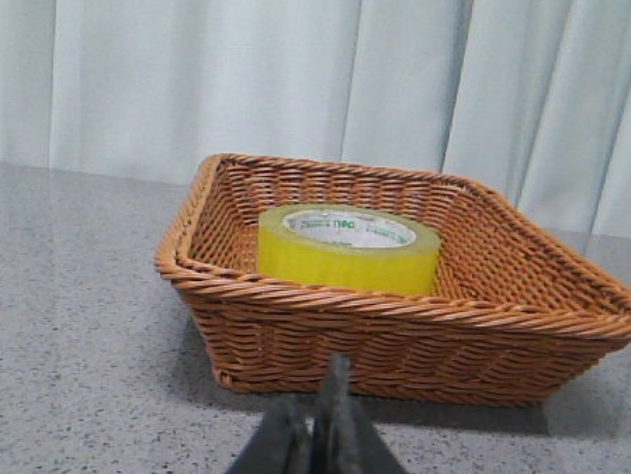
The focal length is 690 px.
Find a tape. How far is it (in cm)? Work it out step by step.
Pixel: (290, 241)
Edge pixels: (259, 237), (437, 257)
Apparent size = √((437 - 259)² + (257 - 237)²) = 179 px
True size ≈ 10.3 cm
Distance = focal length × true size / apparent size = 690 × 10.3 / 179 = 39.7 cm
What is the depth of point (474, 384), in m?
0.341
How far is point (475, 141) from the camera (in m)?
0.765
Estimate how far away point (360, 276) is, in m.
0.372
